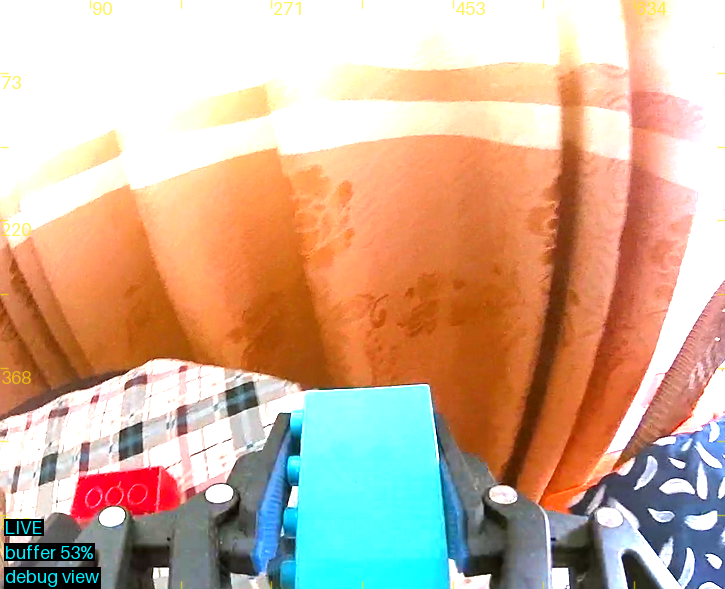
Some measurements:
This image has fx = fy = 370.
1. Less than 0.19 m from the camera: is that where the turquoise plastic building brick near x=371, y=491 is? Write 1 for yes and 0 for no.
1
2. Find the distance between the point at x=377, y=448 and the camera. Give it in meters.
0.092
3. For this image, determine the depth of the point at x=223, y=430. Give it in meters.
0.192
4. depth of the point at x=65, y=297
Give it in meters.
0.306
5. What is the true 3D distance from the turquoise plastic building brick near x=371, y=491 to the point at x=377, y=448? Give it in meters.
0.013
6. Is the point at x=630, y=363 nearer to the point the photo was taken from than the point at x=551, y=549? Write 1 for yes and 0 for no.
0
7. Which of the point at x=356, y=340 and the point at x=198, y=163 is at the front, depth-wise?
point at x=198, y=163
